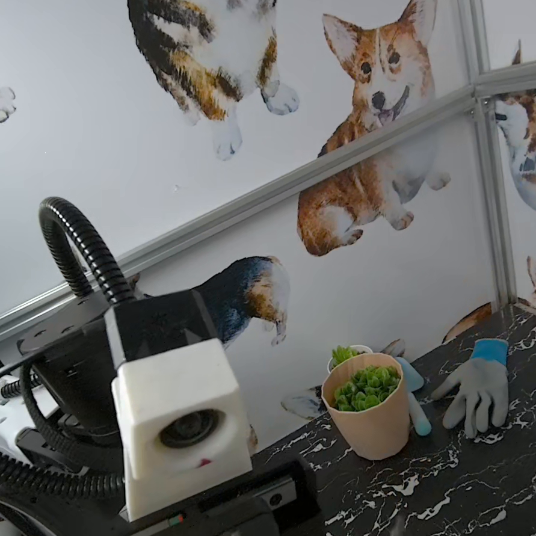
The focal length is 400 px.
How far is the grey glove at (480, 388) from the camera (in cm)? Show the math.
Physical span ≈ 12.0 cm
Opposite edges: (434, 389), (507, 388)
Apparent span = sqrt((507 - 434)^2 + (389 - 388)^2) = 73 px
Depth = focal length * physical span / apparent span = 400 * 12.0 / 73 = 65.8 cm
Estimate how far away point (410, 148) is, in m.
0.734
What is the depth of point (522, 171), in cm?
73.9
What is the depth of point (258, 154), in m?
0.651
